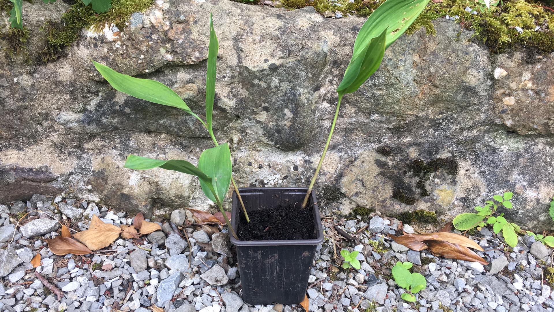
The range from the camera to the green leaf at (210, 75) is 40.1 cm.
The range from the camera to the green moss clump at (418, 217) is 60.4 cm.
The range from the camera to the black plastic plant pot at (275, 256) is 46.4 cm.
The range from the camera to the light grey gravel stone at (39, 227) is 54.4 cm.
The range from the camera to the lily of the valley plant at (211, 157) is 39.9 cm.
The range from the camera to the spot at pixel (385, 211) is 61.3 cm.
